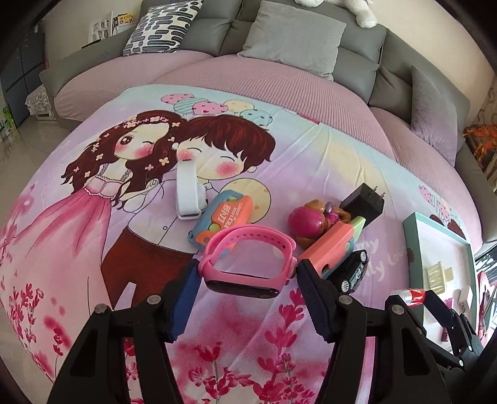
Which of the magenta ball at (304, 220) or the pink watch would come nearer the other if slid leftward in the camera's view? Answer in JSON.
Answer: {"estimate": "the magenta ball"}
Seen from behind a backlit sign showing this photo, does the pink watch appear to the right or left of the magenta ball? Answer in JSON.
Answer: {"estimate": "right"}
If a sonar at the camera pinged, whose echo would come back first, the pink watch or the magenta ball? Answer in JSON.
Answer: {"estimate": "the pink watch"}
